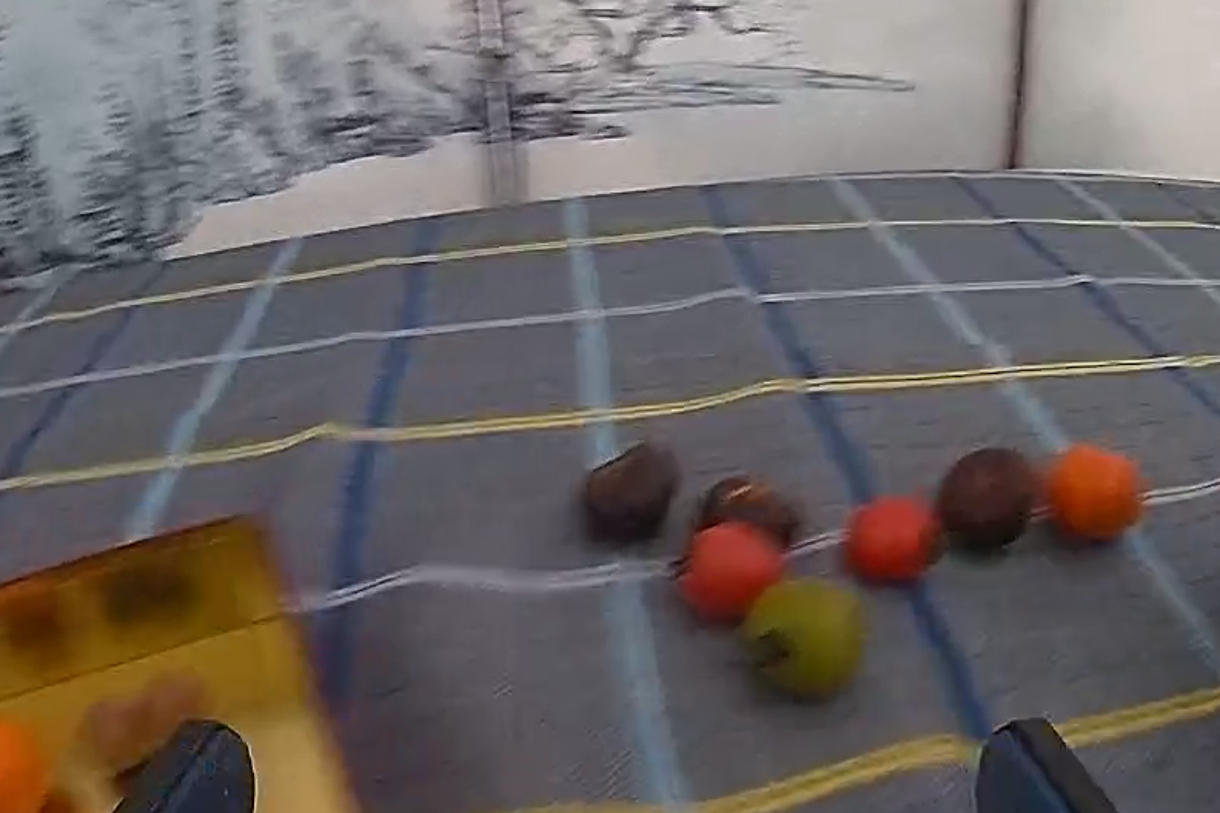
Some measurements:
width (the green fruit at 806,624): 3.7 cm
the orange at 1097,498 depth from viewpoint: 32.5 cm
the green fruit at 806,624 camera depth: 27.7 cm
